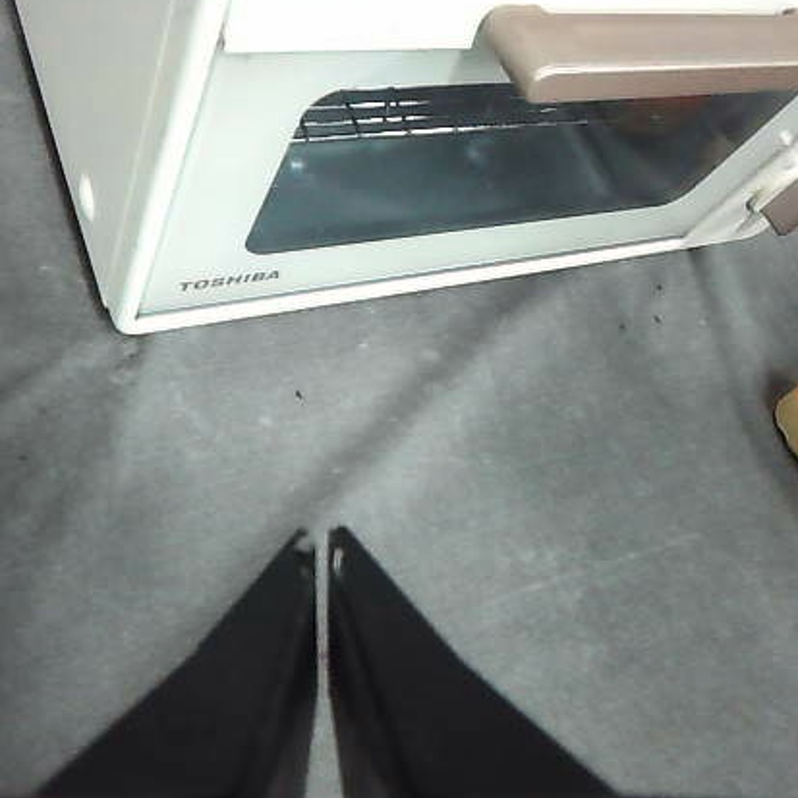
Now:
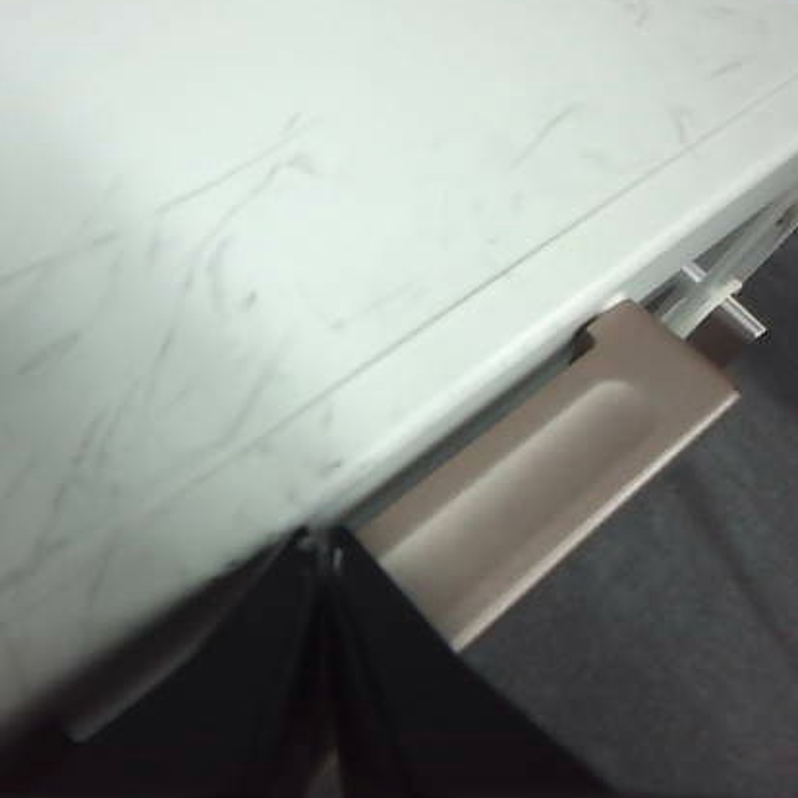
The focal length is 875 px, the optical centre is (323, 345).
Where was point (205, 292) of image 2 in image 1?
out of view
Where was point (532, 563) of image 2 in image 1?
[748, 64]
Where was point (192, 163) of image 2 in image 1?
out of view
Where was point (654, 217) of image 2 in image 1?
out of view
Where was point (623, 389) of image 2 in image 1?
out of view
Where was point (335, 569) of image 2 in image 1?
on the gripper
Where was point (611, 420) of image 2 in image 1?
[796, 41]
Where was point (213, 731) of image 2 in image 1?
on the gripper
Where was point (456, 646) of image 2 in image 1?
on the gripper
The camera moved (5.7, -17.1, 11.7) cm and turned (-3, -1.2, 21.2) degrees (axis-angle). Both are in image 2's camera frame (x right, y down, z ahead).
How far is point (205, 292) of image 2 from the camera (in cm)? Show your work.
Same point in image 1: out of view, so can't triangulate
Depth ≈ 13.7 cm
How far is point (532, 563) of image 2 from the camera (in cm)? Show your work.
Same point in image 1: (748, 64)
Lens distortion: small
Without the rotation = (748, 64) rotated by (3, 1.2, -21.2) degrees = (637, -133)
Parallax in y = -133 - 563 = -696 px
Pixels from centre = -133 - 345 = -478 px
Depth = (focal length * move down - pixels from centre * move ahead) / parallax = (875 * (-17.1) - (-478) * 11.7) / (-696) = (-14962.5 - (-5592.6)) / (-696) = -9369.9 / (-696) = 13.5 cm
